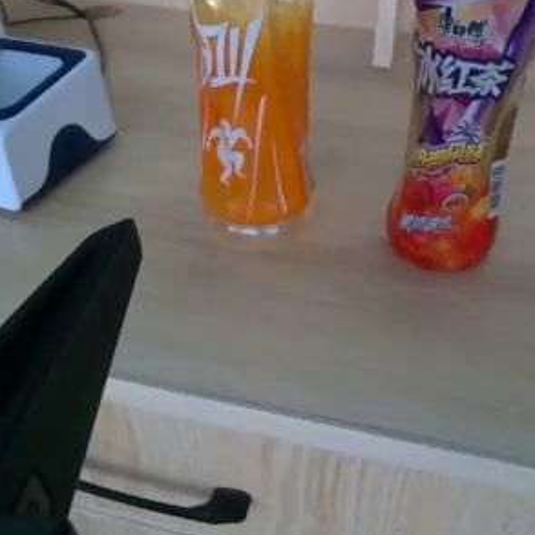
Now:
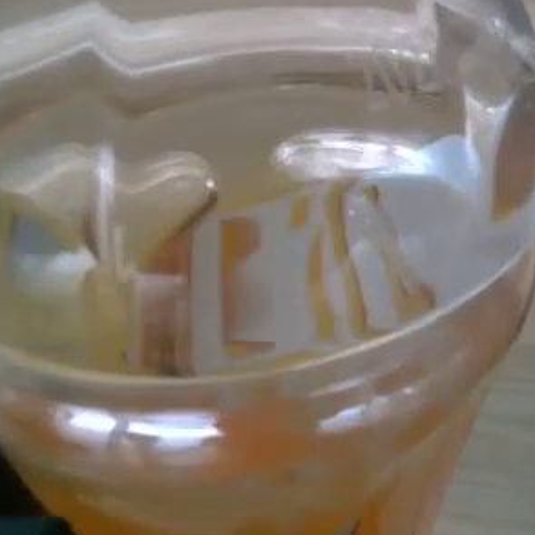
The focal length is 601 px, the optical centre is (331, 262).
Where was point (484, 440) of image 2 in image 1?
[361, 161]
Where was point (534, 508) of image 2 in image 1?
[377, 183]
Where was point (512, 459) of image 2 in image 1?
[373, 168]
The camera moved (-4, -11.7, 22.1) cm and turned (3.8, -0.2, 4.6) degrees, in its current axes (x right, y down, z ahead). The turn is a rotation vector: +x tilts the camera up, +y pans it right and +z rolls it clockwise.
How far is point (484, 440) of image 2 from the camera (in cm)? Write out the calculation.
Same point in image 1: (361, 161)
Lens distortion: small
With the camera's turn undone = (361, 161) rotated by (-3.8, 0.2, -4.6) degrees = (356, 199)
Parallax in y = 199 - 440 = -241 px
Pixels from centre = 199 - 262 = -63 px
Depth = (focal length · move down - pixels from centre · move ahead) / parallax = (601 · (-11.7) - (-63) · 22.1) / (-241) = (-7031.7 - (-1392.3)) / (-241) = -5639.4 / (-241) = 23.4 cm
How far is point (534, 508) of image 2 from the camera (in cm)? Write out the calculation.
Same point in image 1: (377, 183)
Lens distortion: small
With the camera's turn undone = (377, 183) rotated by (-3.8, 0.2, -4.6) degrees = (374, 220)
Parallax in y = 220 - 508 = -288 px
Pixels from centre = 220 - 262 = -42 px
Depth = (focal length · move down - pixels from centre · move ahead) / parallax = (601 · (-11.7) - (-42) · 22.1) / (-288) = (-7031.7 - (-928.2)) / (-288) = -6103.5 / (-288) = 21.2 cm
